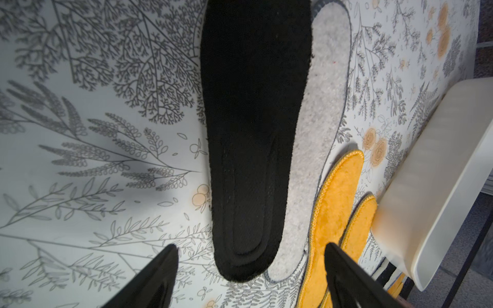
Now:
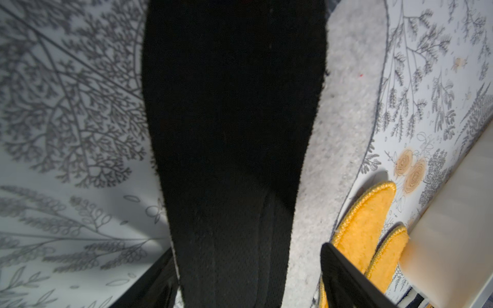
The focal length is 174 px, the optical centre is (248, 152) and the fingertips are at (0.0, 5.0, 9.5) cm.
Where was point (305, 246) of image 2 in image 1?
[298, 195]
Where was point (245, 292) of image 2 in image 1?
[254, 227]
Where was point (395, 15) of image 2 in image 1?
[356, 24]
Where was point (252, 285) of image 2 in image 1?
[260, 221]
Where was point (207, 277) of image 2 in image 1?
[228, 208]
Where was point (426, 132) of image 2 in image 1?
[385, 115]
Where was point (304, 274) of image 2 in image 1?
[297, 220]
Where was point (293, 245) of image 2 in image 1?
[289, 192]
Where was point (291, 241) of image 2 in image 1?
[288, 188]
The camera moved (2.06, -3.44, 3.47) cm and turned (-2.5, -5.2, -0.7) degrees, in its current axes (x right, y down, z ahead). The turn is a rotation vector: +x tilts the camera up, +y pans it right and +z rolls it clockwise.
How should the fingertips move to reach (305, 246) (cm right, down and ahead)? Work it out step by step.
In image 1: (298, 195)
Lens distortion: small
With the camera's turn undone = (298, 195) rotated by (2.5, 5.2, 0.7) degrees = (315, 189)
Shift in y = 189 - 246 = -57 px
Pixels from centre = 189 - 152 = 37 px
Depth = (focal length * move down - pixels from centre * move ahead) / shift = (174 * (-3.44) - 37 * 3.47) / (-57) = (-598.56 - 128.39) / (-57) = -726.95 / (-57) = 12.8 cm
Right of the camera ≈ 4.2 cm
Down from the camera ≈ 6.5 cm
From the fingertips = (right, down, depth) - fingertips = (4.2, 6.5, 12.8) - (0.0, 5.0, 9.5) = (4.2, 1.5, 3.3) cm
If I closed now, would that point be between the fingertips? no
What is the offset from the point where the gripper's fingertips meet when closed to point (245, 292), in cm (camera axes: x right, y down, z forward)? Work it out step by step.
In image 1: (254, 227)
Lens distortion: small
With the camera's turn undone = (254, 227) rotated by (2.5, 5.2, 0.7) degrees = (269, 219)
Shift in y = 219 - 292 = -73 px
Pixels from centre = 219 - 152 = 67 px
Depth = (focal length * move down - pixels from centre * move ahead) / shift = (174 * (-3.44) - 67 * 3.47) / (-73) = (-598.56 - 232.49) / (-73) = -831.05 / (-73) = 11.4 cm
Right of the camera ≈ -0.2 cm
Down from the camera ≈ 8.6 cm
From the fingertips = (right, down, depth) - fingertips = (-0.2, 8.6, 11.4) - (0.0, 5.0, 9.5) = (-0.2, 3.6, 1.9) cm
If I closed now, would that point be between the fingertips? no
